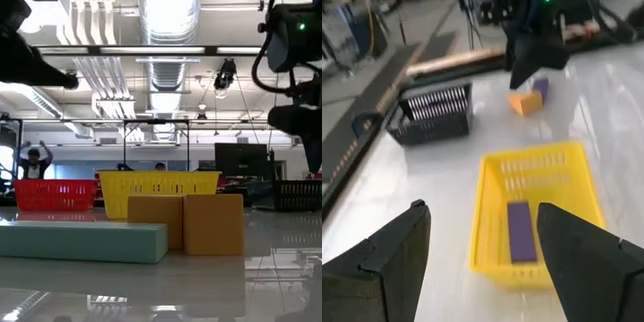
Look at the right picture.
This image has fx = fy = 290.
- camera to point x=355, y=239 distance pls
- 15.3 inches, roughly.
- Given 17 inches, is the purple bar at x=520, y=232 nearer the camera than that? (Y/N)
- Y.
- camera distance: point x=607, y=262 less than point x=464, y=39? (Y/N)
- Y.
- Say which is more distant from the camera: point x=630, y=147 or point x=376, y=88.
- Point x=376, y=88 is further.
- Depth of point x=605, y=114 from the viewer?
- Maybe 19.2 inches.
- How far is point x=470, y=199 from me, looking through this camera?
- Point x=470, y=199 sits about 16.0 inches away.
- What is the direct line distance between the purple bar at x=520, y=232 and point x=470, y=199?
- Straight line: 4.6 inches.
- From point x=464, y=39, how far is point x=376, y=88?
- ~55.6 inches
